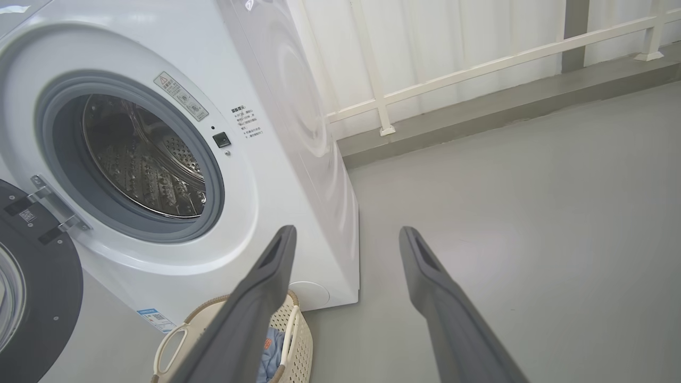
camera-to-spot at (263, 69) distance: 395 mm
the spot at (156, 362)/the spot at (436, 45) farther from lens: The spot at (436, 45)
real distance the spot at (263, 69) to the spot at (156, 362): 590 mm
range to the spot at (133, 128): 744 mm
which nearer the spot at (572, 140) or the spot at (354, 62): The spot at (572, 140)
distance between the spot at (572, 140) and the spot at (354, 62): 915 mm
